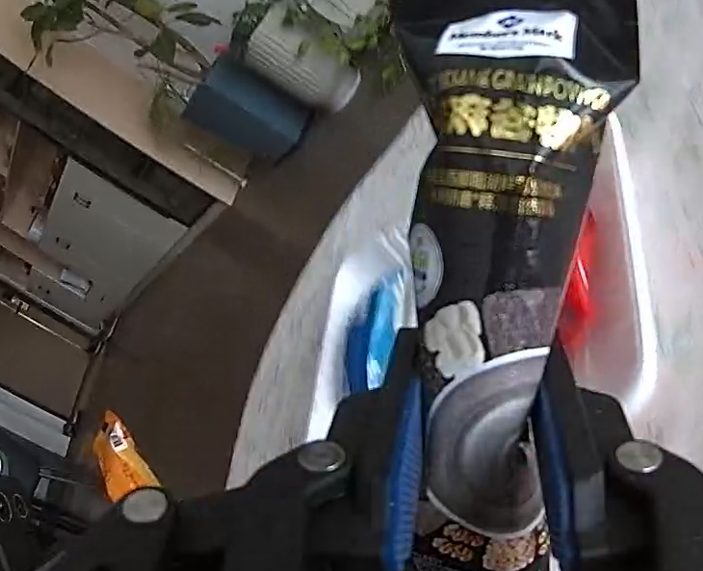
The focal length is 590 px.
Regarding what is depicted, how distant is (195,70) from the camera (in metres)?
2.623

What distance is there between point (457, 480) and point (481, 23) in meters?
0.089

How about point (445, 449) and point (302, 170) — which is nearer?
point (445, 449)

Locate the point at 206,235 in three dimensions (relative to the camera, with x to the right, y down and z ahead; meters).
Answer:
(-0.884, -0.280, 3.508)

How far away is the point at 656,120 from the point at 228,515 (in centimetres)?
32.1

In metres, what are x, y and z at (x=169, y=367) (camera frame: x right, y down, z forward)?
(-0.979, 0.452, 3.053)

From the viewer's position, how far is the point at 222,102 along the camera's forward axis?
2.505 m

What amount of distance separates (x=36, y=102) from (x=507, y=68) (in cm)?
362.9

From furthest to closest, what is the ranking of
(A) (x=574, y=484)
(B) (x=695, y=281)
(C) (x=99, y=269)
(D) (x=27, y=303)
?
(D) (x=27, y=303) > (C) (x=99, y=269) > (B) (x=695, y=281) > (A) (x=574, y=484)

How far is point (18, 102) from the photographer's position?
3.044 meters

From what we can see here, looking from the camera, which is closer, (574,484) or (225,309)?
(574,484)

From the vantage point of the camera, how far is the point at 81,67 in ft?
9.345

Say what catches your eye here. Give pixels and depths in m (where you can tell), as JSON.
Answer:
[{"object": "black snack packet", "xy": [512, 144], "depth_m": 0.099}, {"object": "tray", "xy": [633, 241]}]

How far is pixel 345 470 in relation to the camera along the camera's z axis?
81mm

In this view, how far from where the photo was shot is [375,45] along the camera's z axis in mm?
2146

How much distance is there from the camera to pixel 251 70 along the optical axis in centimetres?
234.9

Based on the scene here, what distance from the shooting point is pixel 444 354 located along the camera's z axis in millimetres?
104

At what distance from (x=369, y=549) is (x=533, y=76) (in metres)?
0.084
